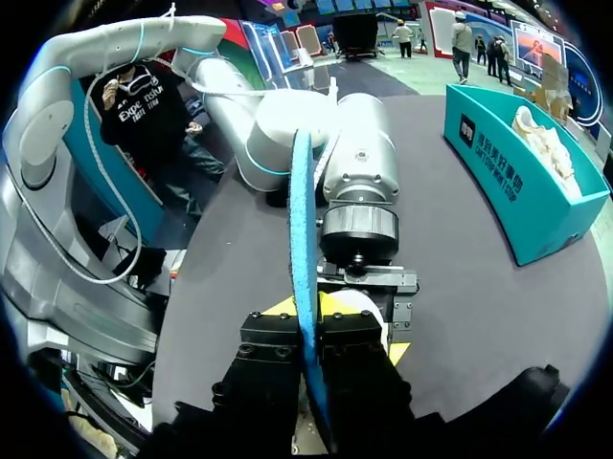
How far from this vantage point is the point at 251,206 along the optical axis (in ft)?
1.357

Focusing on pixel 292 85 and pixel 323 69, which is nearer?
pixel 292 85

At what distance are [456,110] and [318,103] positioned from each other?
311 mm

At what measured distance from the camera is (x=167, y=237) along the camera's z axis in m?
1.761

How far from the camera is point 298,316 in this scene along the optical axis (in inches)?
3.37

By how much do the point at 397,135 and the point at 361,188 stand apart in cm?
33.6

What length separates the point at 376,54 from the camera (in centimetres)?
493.2

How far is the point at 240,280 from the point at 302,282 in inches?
10.04

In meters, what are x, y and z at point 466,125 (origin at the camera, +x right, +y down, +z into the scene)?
(0.306, -0.185, 0.278)

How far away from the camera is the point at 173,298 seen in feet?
1.015

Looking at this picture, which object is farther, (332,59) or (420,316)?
(332,59)

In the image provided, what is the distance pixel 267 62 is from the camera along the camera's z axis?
16.316 ft

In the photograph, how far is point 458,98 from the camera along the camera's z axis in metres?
0.274

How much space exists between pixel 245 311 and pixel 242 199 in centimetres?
25.6

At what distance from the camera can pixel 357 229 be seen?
0.477 ft

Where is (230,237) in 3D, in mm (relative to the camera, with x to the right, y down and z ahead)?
(-156, 34, 371)

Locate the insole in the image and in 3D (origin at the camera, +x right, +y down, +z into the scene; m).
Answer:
[302, 240], at (-0.004, 0.008, 0.083)
